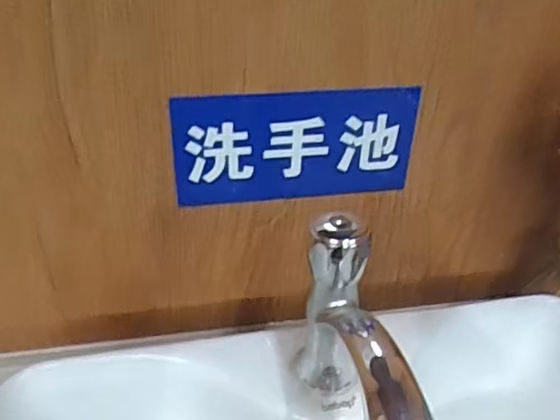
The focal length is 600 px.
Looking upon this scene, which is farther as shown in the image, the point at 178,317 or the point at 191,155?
the point at 178,317

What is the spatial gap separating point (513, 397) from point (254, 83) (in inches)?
13.27

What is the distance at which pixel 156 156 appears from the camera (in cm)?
46.8

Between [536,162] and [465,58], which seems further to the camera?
[536,162]

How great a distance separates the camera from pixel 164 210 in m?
0.497

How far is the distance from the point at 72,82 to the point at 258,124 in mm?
138

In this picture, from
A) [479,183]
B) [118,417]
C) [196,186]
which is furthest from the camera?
[479,183]

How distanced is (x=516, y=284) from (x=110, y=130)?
1.440ft

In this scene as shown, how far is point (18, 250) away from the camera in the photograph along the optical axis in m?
0.493

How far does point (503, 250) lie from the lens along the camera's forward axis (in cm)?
60.2

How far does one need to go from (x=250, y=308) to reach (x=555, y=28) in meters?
0.363

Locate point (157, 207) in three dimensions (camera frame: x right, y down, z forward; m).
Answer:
(-0.100, -0.002, 0.494)

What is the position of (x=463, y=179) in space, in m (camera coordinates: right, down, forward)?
(0.165, -0.028, 0.534)

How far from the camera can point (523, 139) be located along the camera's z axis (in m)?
0.519

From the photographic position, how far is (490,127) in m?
0.501

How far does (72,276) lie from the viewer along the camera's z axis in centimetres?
51.8

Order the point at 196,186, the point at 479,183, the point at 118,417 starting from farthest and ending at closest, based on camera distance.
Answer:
the point at 479,183, the point at 196,186, the point at 118,417

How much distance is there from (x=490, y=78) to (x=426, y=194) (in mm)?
117

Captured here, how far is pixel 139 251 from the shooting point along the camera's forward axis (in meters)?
0.517

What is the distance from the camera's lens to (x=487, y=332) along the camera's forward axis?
1.717 feet

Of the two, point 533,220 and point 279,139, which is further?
point 533,220

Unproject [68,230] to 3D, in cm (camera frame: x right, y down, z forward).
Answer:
(-17.3, 1.7, 49.5)
